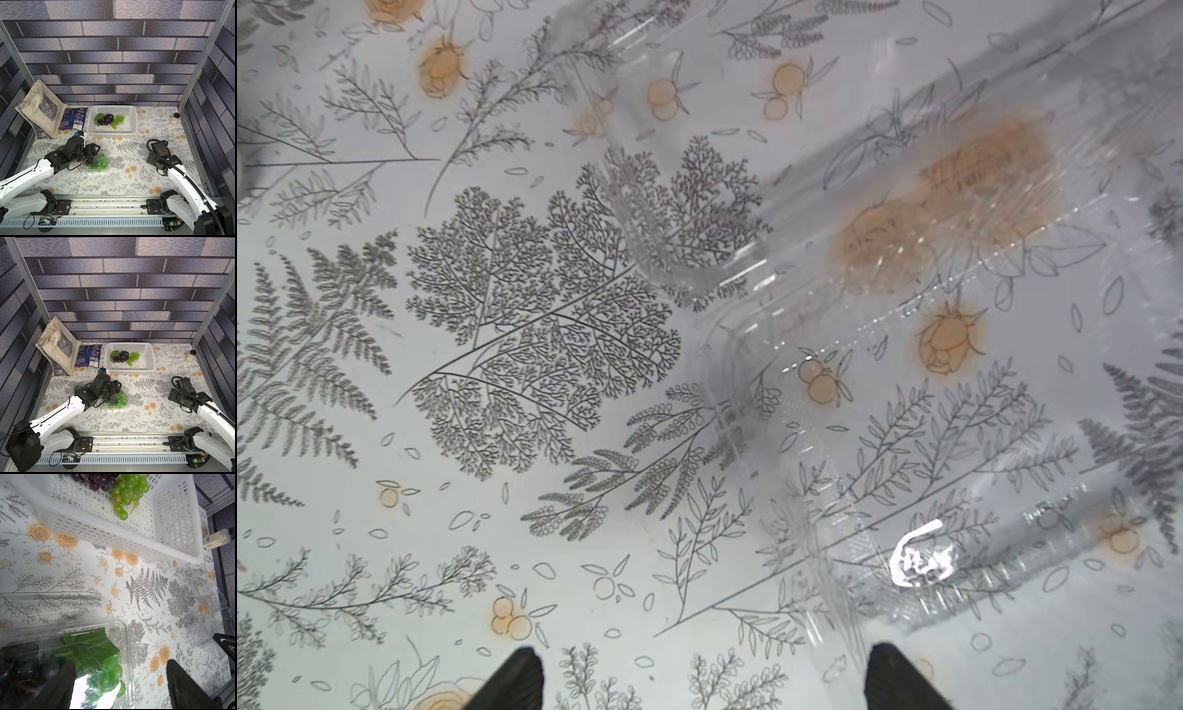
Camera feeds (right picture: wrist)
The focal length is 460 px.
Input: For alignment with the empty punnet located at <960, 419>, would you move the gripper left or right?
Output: Right, judging by the image.
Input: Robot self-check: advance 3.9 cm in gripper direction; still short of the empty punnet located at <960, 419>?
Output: Yes.
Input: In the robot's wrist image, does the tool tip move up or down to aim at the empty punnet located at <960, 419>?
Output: Move the hand up.
